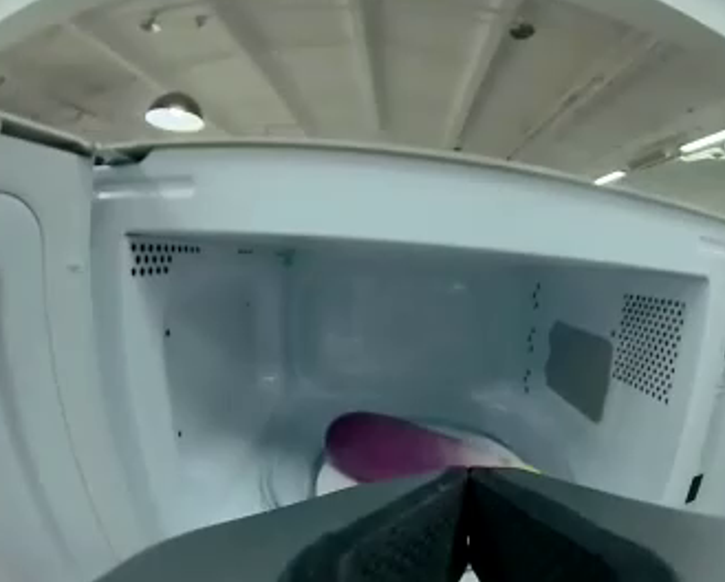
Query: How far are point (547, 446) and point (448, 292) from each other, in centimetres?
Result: 20.3 centimetres
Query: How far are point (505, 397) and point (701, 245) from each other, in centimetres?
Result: 29.9 centimetres
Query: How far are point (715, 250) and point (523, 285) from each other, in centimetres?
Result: 25.7 centimetres
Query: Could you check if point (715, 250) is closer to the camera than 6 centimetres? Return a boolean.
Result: False
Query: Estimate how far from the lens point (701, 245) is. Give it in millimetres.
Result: 112 millimetres
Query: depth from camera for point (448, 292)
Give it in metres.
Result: 0.379 metres
